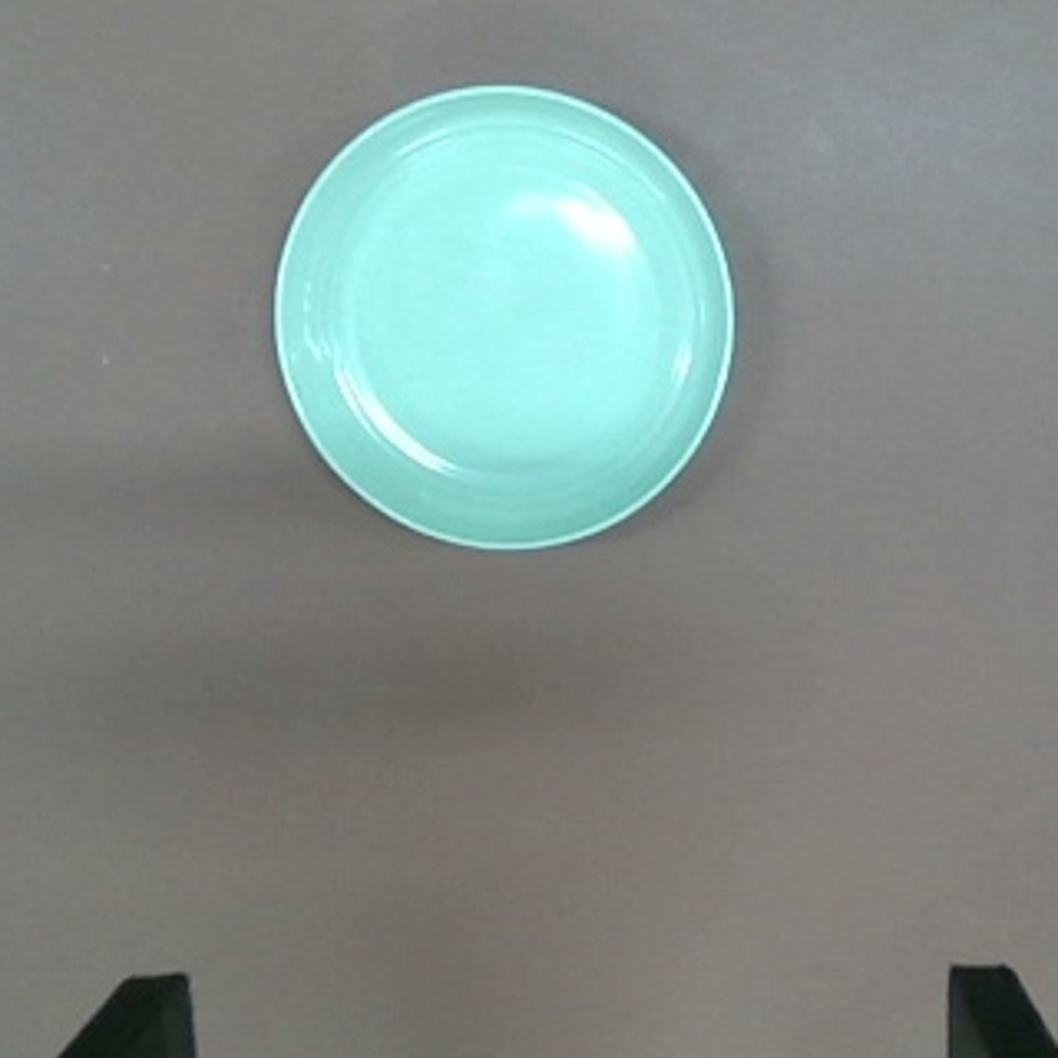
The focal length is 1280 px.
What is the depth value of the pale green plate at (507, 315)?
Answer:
The camera is separated from the pale green plate at (507, 315) by 57.3 centimeters.
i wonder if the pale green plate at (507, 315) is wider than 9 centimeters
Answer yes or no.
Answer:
Yes.
